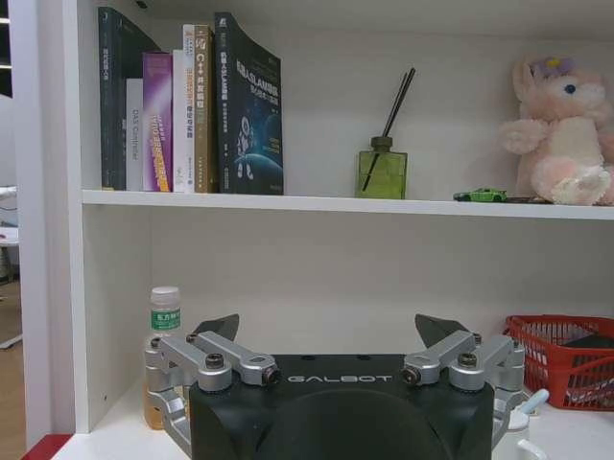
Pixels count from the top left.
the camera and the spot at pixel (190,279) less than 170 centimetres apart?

yes

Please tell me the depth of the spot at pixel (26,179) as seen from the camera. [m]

Around 0.731 metres.

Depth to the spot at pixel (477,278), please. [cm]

77.3 centimetres, roughly.

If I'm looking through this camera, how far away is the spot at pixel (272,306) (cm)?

Roughly 76.6 centimetres from the viewpoint.

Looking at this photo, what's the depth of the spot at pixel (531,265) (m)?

That's 0.775 metres.

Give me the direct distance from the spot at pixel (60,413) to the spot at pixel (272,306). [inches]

Best guess: 19.7 inches.

